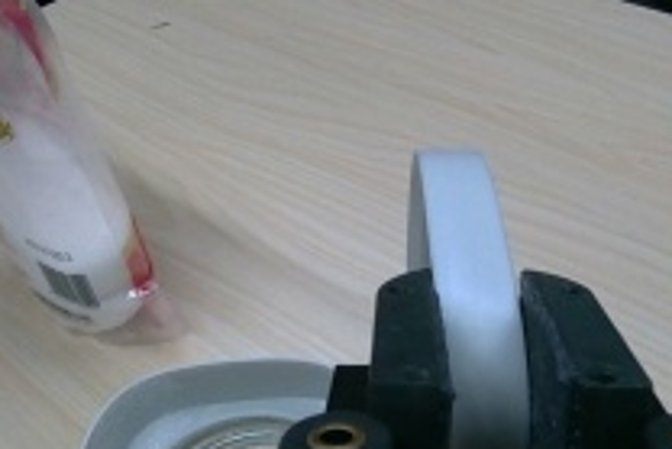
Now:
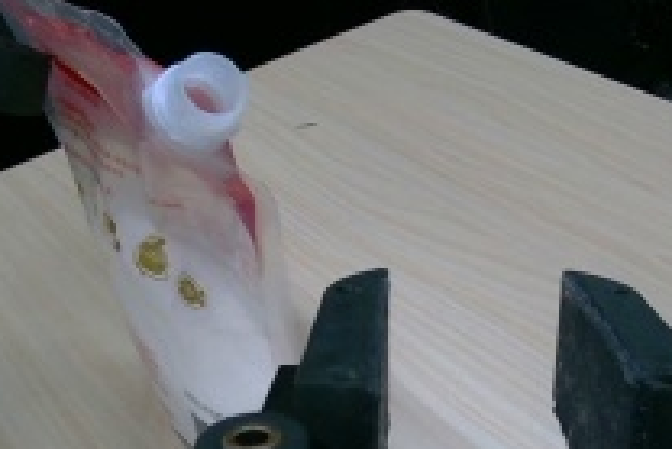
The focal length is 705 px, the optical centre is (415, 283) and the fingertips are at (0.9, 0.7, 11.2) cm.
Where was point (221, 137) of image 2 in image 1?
out of view
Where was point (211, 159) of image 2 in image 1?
out of view
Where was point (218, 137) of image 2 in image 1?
out of view
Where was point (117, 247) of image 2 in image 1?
out of view
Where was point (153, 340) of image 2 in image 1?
out of view
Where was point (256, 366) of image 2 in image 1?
[77, 196]
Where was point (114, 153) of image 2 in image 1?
out of view
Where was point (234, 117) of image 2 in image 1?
out of view
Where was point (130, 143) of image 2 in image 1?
out of view
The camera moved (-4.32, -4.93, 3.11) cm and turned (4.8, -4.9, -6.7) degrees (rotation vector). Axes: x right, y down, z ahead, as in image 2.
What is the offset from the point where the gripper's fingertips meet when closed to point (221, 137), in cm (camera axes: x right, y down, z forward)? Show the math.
Same point in image 1: out of view, so can't triangulate
Estimated depth ~ 16.8 cm
Right of the camera = (x - centre x) * depth / focal length = (221 - 415) * 16.8 / 705 = -4.6 cm
Down from the camera = (y - centre y) * depth / focal length = (137 - 283) * 16.8 / 705 = -3.5 cm
Offset = (right, down, depth) - fingertips = (-4.6, -3.5, 16.8) - (0.9, 0.7, 11.2) = (-5.5, -4.2, 5.6) cm
Between the fingers? no
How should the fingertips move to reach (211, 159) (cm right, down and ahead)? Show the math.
Same point in image 1: out of view, so can't triangulate
Estimated depth ~ 18.0 cm
Right of the camera = (x - centre x) * depth / focal length = (211 - 415) * 18.0 / 705 = -5.2 cm
Down from the camera = (y - centre y) * depth / focal length = (159 - 283) * 18.0 / 705 = -3.2 cm
Offset = (right, down, depth) - fingertips = (-5.2, -3.2, 18.0) - (0.9, 0.7, 11.2) = (-6.1, -3.9, 6.8) cm
Between the fingers? no
